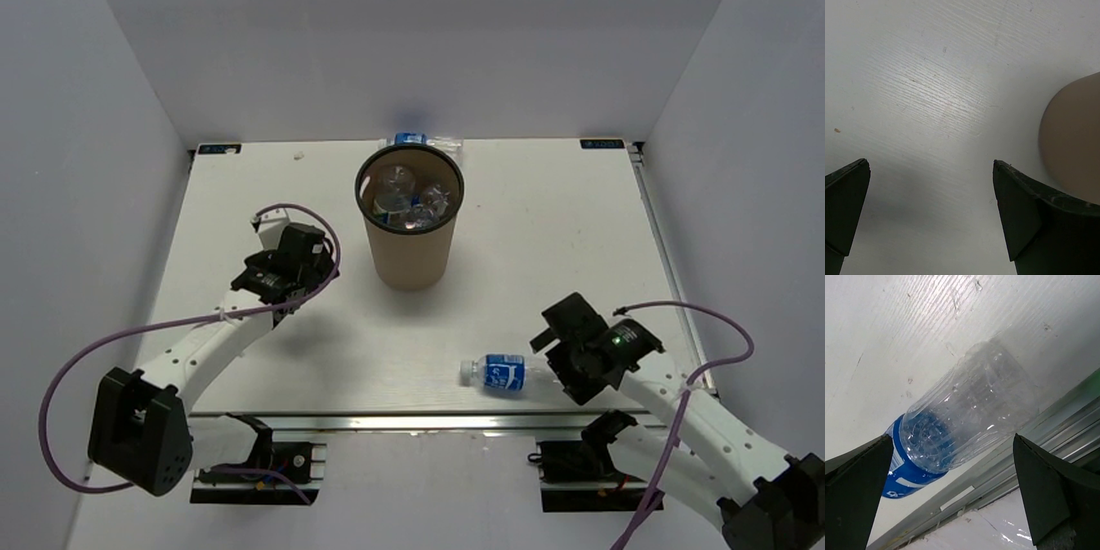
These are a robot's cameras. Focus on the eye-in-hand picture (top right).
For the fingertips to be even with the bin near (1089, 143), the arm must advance 1.7 inches.
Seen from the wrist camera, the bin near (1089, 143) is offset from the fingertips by 5.5 inches to the right.
